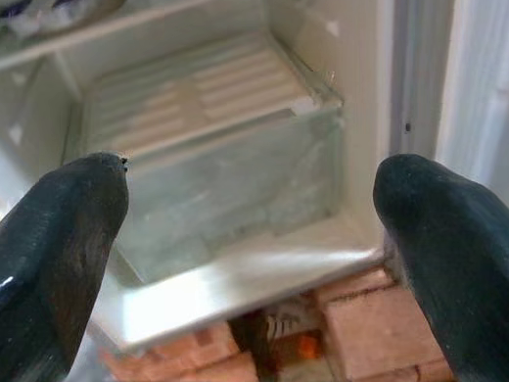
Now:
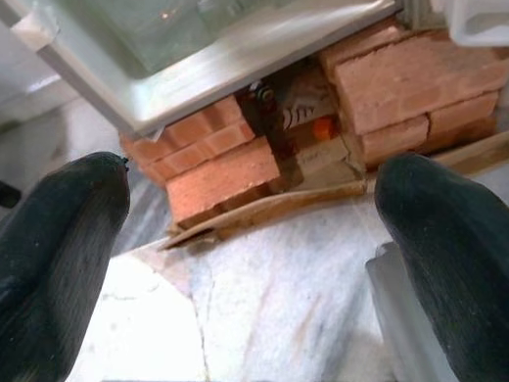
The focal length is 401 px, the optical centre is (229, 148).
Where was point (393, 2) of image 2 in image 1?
[382, 253]
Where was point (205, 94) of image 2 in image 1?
[199, 320]
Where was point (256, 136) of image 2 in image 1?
[241, 351]
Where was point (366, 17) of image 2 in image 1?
[358, 264]
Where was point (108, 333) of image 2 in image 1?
out of view
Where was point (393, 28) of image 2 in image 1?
[381, 272]
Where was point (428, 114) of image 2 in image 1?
[417, 367]
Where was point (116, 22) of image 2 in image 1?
[123, 242]
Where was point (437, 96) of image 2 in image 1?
[425, 354]
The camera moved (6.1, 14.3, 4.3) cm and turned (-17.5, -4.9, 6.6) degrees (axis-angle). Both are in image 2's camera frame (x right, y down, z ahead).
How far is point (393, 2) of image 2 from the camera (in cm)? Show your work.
Same point in image 1: (382, 253)
Lens distortion: small
With the camera's turn undone = (382, 253) rotated by (17.5, 4.9, -6.6) degrees = (423, 110)
Disparity in y = 110 - 2 = 108 px
Pixels from centre = 110 - 148 = -38 px
Depth = (focal length × move down - pixels from centre × move ahead) / disparity = (401 × 14.3 - (-38) × 4.3) / 108 = (5734.3 - (-163.4)) / 108 = 5897.7 / 108 = 54.6 cm
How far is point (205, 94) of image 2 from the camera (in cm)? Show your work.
Same point in image 1: (199, 320)
Lens distortion: small
With the camera's turn undone = (199, 320) rotated by (17.5, 4.9, -6.6) degrees = (246, 188)
Disparity in y = 188 - 94 = 94 px
Pixels from centre = 188 - 148 = 40 px
Depth = (focal length × move down - pixels from centre × move ahead) / disparity = (401 × 14.3 - 40 × 4.3) / 94 = (5734.3 - 172) / 94 = 5562.3 / 94 = 59.2 cm
